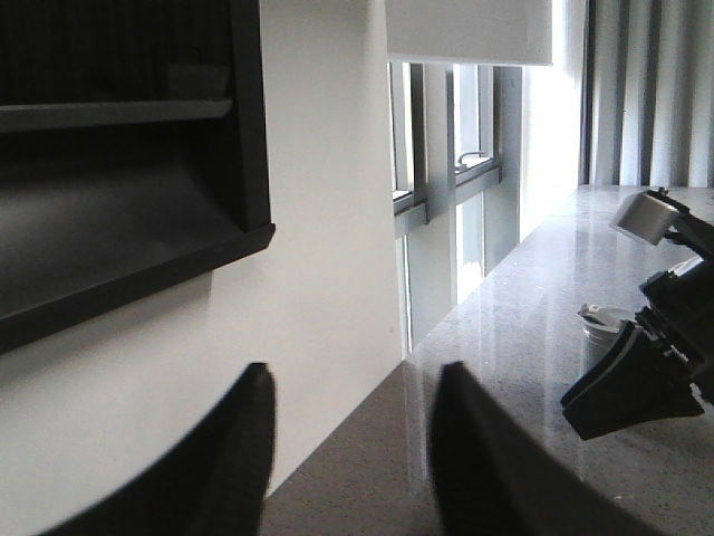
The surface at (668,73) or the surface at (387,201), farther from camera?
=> the surface at (668,73)
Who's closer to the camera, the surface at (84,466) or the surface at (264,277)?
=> the surface at (84,466)
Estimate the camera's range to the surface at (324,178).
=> approximately 66.4 cm
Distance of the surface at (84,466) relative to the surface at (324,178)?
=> approximately 38.6 cm
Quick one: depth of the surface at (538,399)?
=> approximately 77.9 cm
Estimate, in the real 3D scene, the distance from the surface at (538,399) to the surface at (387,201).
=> approximately 35.4 cm
